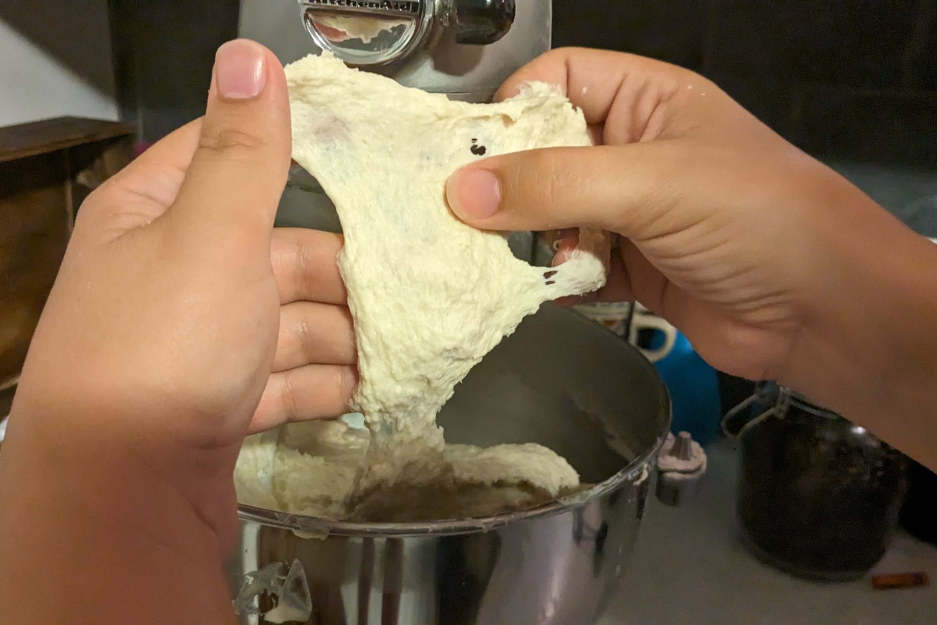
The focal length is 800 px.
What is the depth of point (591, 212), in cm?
39.2
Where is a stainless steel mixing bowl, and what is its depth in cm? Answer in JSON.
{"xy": [510, 548], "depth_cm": 35.4}
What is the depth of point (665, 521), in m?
0.632
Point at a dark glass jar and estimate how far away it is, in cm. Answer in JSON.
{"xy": [816, 489], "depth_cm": 54.5}
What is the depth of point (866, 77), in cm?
62.4
